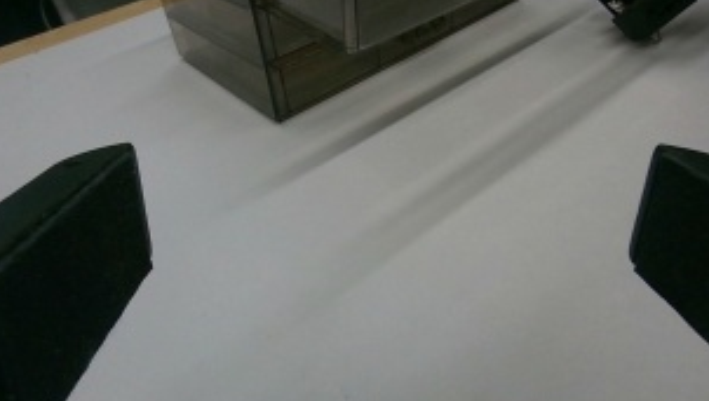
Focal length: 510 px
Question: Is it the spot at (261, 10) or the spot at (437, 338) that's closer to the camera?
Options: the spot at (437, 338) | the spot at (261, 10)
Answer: the spot at (437, 338)

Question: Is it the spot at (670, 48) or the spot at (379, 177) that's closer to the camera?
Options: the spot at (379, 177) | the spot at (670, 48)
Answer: the spot at (379, 177)

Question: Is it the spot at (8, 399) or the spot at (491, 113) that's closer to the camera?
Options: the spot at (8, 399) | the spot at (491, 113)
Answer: the spot at (8, 399)

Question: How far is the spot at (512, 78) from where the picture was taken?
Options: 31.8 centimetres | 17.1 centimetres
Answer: 31.8 centimetres

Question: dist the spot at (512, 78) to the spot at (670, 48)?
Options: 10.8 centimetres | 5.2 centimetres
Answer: 10.8 centimetres

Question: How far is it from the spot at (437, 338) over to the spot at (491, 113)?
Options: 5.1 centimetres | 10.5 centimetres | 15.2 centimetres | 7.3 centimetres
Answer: 15.2 centimetres

